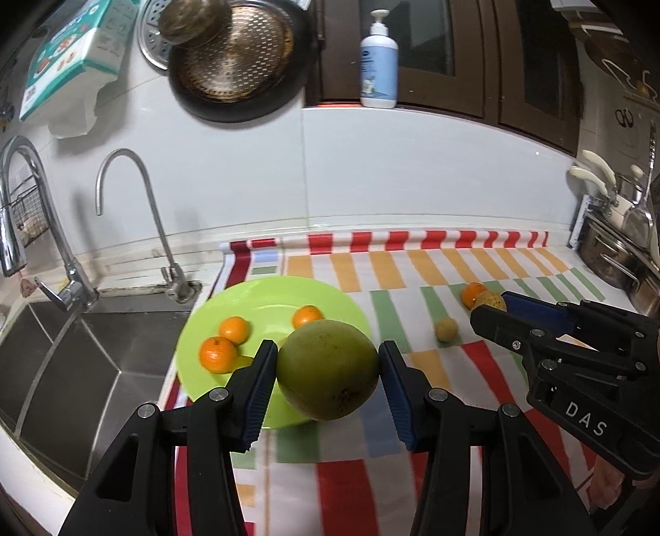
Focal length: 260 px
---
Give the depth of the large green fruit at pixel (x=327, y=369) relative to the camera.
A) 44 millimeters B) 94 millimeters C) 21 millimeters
B
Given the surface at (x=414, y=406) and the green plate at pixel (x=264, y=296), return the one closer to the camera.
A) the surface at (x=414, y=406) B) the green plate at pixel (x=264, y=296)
A
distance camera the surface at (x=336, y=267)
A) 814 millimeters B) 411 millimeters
B
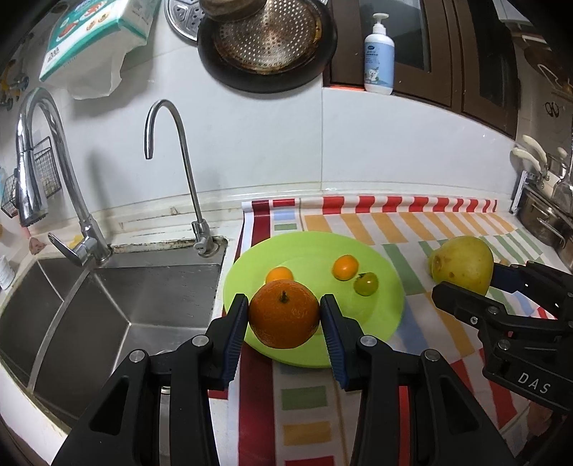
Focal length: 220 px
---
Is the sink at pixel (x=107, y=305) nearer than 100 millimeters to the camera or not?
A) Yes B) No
B
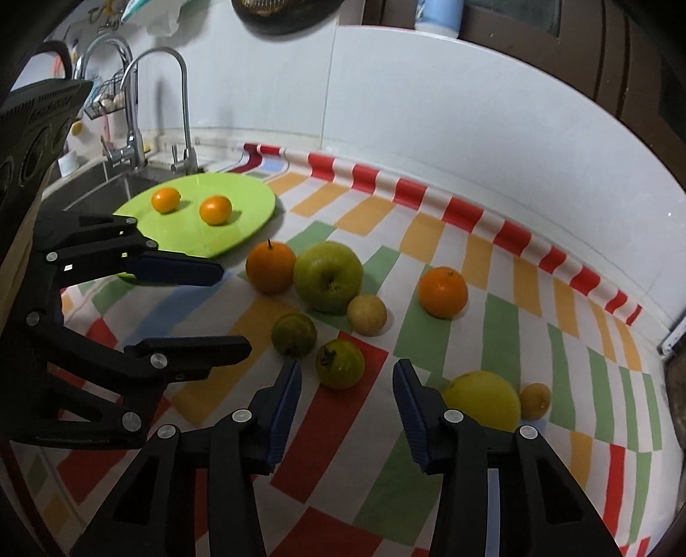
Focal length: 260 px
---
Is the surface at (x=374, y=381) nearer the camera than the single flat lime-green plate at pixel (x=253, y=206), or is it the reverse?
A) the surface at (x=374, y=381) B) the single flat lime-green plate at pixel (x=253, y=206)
A
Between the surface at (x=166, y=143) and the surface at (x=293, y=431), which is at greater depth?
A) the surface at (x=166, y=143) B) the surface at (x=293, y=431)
A
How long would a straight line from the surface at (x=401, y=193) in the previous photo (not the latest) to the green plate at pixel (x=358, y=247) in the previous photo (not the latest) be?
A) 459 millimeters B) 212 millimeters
B
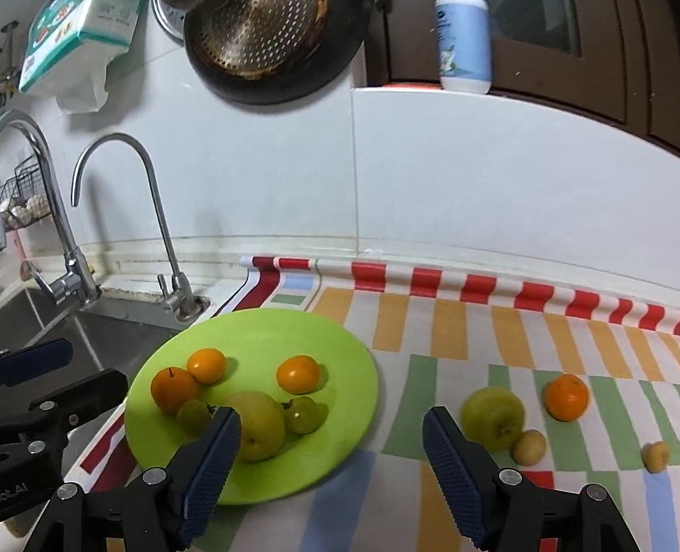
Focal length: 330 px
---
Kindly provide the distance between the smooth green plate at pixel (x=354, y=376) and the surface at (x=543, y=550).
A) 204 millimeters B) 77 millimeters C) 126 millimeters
A
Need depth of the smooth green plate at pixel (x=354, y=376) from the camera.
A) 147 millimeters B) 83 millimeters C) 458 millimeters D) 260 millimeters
D
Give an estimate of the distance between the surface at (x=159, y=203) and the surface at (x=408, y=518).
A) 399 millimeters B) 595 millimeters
A
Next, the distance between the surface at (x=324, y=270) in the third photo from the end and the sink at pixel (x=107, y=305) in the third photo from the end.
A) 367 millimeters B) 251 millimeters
A
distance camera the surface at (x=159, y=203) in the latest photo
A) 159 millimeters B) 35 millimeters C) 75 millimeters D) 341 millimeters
D
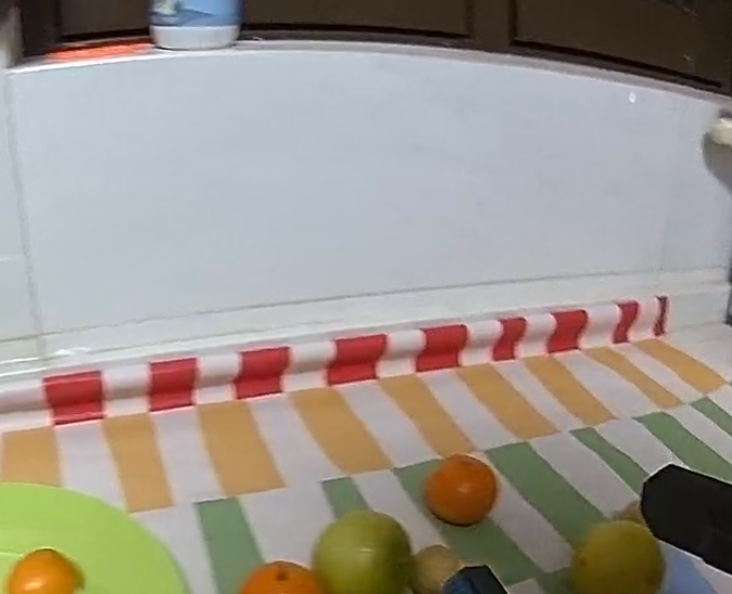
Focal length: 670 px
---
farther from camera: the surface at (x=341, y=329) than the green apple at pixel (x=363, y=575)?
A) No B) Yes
B
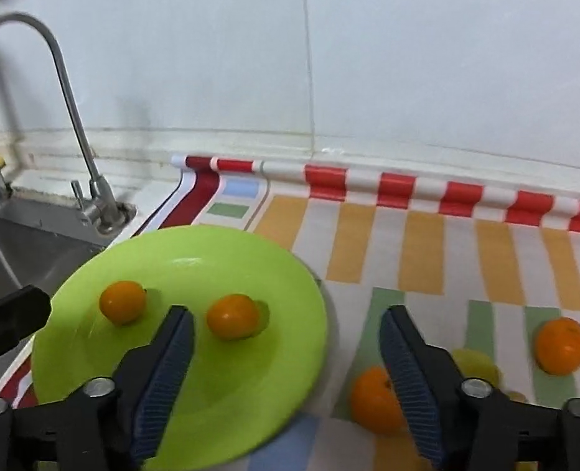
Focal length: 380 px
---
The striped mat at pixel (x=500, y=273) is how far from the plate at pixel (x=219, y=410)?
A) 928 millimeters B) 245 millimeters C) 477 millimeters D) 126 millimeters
B
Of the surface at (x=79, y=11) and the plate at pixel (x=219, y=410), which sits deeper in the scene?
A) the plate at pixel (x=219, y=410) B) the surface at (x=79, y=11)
B
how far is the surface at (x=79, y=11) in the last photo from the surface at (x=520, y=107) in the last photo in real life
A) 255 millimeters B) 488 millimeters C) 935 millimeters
B
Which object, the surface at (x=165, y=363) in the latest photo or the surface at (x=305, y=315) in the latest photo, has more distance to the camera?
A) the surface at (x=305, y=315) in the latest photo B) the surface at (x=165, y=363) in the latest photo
A
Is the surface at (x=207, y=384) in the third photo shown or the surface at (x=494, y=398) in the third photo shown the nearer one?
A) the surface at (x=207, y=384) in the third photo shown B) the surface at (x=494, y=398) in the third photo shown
B
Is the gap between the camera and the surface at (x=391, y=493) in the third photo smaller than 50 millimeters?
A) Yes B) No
B
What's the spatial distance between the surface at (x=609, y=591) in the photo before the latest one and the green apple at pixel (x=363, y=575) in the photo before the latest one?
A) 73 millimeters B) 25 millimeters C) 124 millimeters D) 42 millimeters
C
